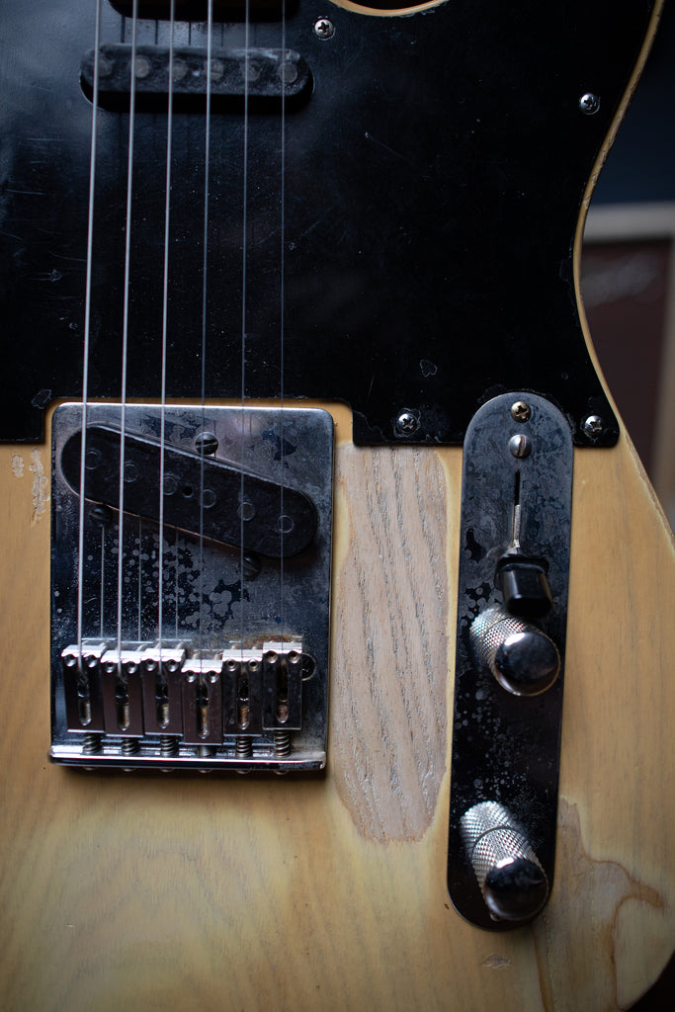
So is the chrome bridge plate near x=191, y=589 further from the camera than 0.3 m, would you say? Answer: No
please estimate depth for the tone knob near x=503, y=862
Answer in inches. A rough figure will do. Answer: It's 7 in away.
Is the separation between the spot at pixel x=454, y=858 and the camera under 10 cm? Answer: No
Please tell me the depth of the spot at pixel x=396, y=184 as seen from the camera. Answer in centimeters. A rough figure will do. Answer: About 18 cm.
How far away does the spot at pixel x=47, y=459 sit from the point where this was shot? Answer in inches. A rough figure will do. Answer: About 7 in from the camera.
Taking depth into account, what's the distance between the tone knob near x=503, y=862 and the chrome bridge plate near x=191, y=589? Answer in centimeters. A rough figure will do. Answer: Best guess: 11 cm.
